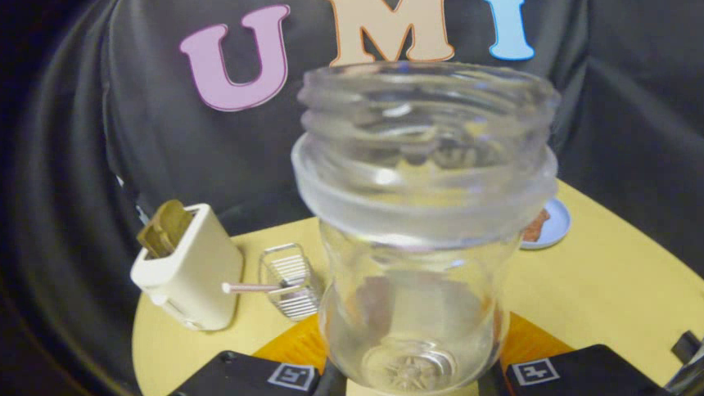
Q: So how far away from us is the point at <584, 76> in this picture?
A) 617 mm B) 401 mm C) 949 mm D) 261 mm
A: A
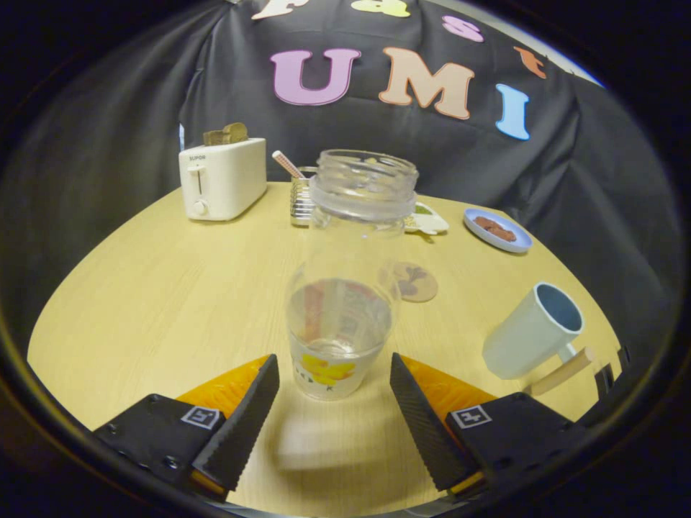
Q: So how far away from us is the point at <440, 232> in this picture?
A) 245 mm B) 132 mm C) 70 mm D) 458 mm
A: D
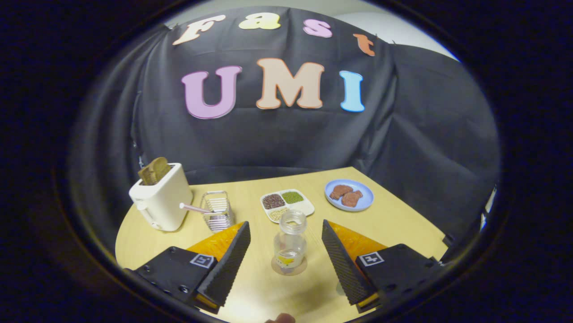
Q: So how far away from us is the point at <368, 67> in this picture?
A) 666 mm B) 303 mm
A: A
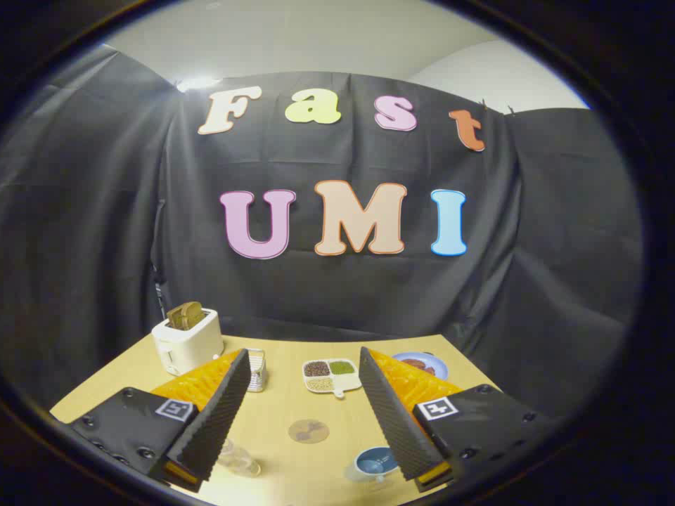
Q: So how far away from us is the point at <399, 318> in this picture?
A) 907 mm B) 439 mm C) 1876 mm
A: A
